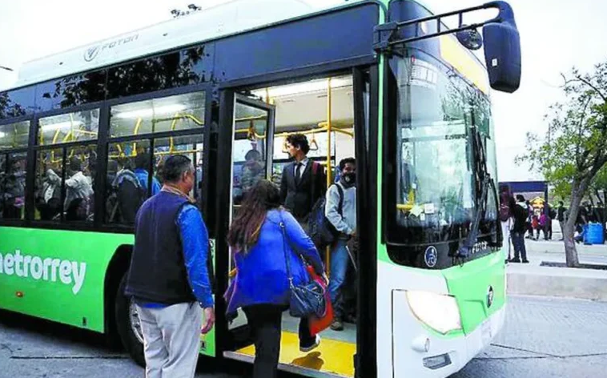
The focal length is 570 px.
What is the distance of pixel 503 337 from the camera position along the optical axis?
22.0 feet

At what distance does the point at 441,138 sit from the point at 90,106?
3.54m

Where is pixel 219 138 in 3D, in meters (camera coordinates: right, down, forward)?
(-0.69, -0.41, 4.62)

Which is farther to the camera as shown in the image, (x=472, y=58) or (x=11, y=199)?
(x=11, y=199)

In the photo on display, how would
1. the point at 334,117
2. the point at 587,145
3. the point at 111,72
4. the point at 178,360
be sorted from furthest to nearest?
the point at 587,145 → the point at 334,117 → the point at 111,72 → the point at 178,360

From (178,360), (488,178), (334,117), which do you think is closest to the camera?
(178,360)

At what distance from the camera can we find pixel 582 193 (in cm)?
1237

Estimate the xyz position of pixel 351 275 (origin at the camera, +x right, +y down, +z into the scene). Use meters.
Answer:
(0.45, 0.82, 5.38)

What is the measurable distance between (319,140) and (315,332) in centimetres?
364

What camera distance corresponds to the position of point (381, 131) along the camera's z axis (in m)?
3.74

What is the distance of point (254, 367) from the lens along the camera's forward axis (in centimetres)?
393

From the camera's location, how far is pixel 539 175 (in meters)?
16.3

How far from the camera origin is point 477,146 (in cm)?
459

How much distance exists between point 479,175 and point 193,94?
8.14 ft

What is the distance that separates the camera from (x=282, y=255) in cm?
383

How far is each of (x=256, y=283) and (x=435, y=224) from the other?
129 centimetres

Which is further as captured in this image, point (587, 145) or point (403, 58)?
point (587, 145)

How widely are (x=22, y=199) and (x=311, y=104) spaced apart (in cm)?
346

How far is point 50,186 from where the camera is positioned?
6.02 m

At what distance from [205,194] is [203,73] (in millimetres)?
1057

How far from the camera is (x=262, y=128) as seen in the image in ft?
17.7

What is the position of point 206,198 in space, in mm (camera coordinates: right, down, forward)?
(-800, 76, 4667)

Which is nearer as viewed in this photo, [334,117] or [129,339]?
[129,339]
